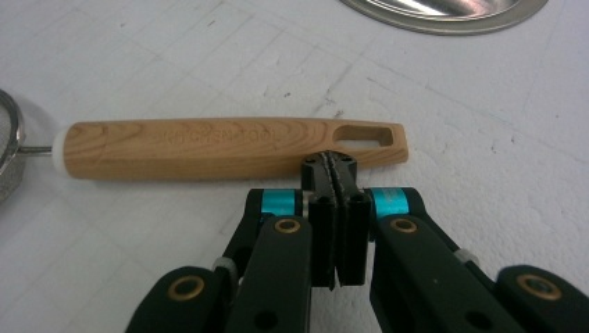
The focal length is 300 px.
What's the as-the-crow-flies distance from the spot at (x=196, y=160) to the spot at (x=317, y=101)? I need it in inches. A rough figure will do. Answer: It comes to 2 inches.
Camera distance of the handle near (x=209, y=147)? I need it in inches. A rough figure will do. Answer: 4 inches from the camera.
Between the spot at (x=31, y=96) and the handle near (x=209, y=147), how far is it? I need it in inches. A rough figure will do. Answer: Around 4 inches.
